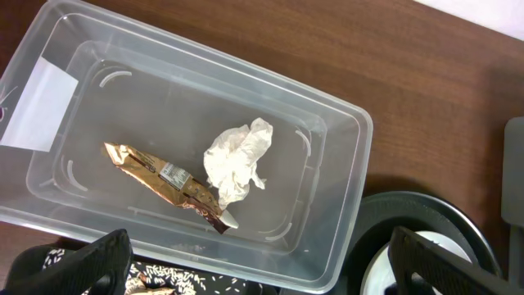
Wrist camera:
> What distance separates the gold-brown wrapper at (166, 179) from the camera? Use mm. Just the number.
297
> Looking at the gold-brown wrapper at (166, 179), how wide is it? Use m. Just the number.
0.037
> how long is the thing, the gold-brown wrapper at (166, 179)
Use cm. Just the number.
14.5
